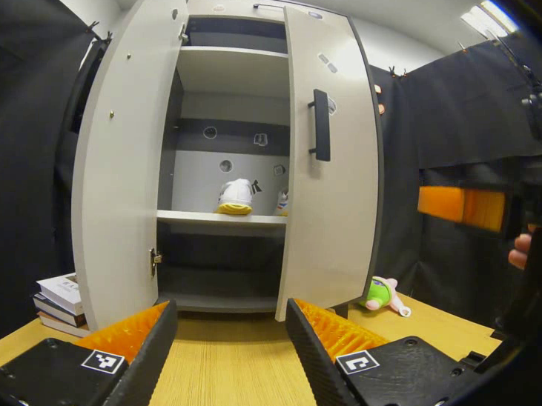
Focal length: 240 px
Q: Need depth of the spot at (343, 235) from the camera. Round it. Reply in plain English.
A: The image puts the spot at (343, 235) at a depth of 0.40 m.
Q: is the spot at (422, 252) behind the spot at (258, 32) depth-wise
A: yes
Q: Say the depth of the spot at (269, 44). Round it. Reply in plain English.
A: The distance from the camera to the spot at (269, 44) is 0.60 m.
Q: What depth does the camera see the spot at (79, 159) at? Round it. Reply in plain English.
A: Relative to the camera, the spot at (79, 159) sits at a depth of 0.16 m.
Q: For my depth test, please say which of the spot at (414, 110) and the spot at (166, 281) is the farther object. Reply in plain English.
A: Comparing the spot at (414, 110) with the spot at (166, 281), the object at greater depth is the spot at (414, 110).
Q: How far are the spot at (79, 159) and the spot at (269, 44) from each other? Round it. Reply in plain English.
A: The distance of the spot at (79, 159) from the spot at (269, 44) is about 0.71 m.
